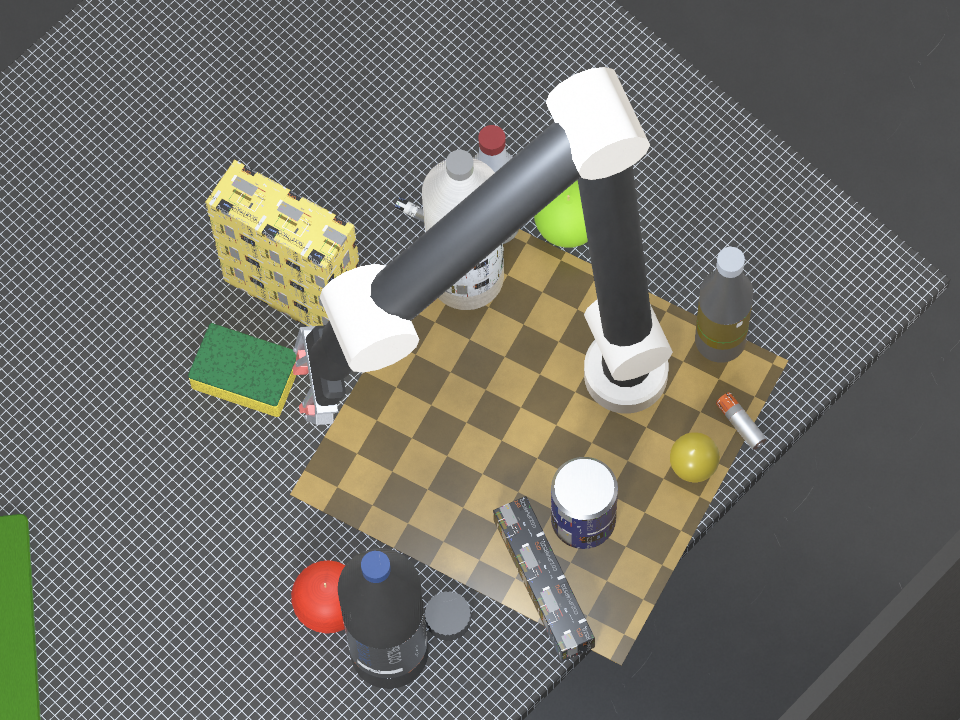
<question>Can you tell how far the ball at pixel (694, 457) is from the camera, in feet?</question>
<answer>12.0</answer>
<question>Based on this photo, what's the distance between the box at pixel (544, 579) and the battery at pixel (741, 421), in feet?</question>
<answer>1.0</answer>
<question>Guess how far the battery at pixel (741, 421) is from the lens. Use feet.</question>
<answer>12.1</answer>
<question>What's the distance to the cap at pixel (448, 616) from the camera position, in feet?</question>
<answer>11.9</answer>
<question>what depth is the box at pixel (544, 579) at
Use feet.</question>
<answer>11.9</answer>
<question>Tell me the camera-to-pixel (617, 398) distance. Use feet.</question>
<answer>12.1</answer>
